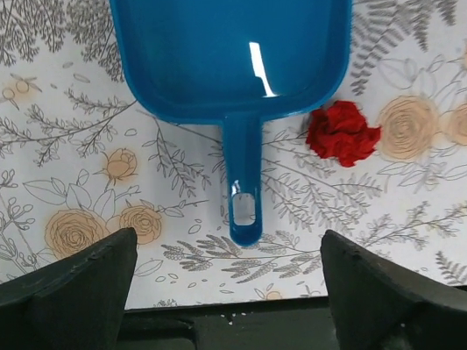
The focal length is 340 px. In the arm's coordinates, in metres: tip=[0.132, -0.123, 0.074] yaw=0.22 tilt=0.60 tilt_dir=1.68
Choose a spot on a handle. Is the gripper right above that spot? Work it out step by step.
Handle: at (242, 131)
Spot straight below the gripper: (219, 196)
Error right in the picture: about 0.011 m
Error up in the picture: about 0.042 m
Picture right, in the arm's axes = (cos(yaw), sin(yaw)) = (cos(0.22), sin(0.22)) = (0.976, 0.218)
Picture up, in the arm's axes = (-sin(yaw), cos(yaw)) = (-0.218, 0.976)
Move = error right * picture right + error up * picture up = 0.011 * (0.976, 0.218) + 0.042 * (-0.218, 0.976) = (0.002, 0.043) m
New position = tip + move = (0.132, -0.123) + (0.002, 0.043) = (0.134, -0.080) m
Distance to move = sqrt(0.002^2 + 0.043^2) = 0.043 m
Lined up (within 0.02 m)? 0.043 >= 0.02, so no
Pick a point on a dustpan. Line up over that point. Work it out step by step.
Dustpan: at (236, 54)
Spot straight below the gripper: (219, 196)
Error right in the picture: about 0.009 m
Error up in the picture: about 0.082 m
Picture right, in the arm's axes = (cos(yaw), sin(yaw)) = (cos(0.22), sin(0.22)) = (0.976, 0.218)
Picture up, in the arm's axes = (-sin(yaw), cos(yaw)) = (-0.218, 0.976)
Move = error right * picture right + error up * picture up = 0.009 * (0.976, 0.218) + 0.082 * (-0.218, 0.976) = (-0.009, 0.082) m
New position = tip + move = (0.132, -0.123) + (-0.009, 0.082) = (0.123, -0.041) m
Distance to move = sqrt((-0.009)^2 + 0.082^2) = 0.082 m
Lined up before moving (within 0.02 m)? 0.082 >= 0.02, so no
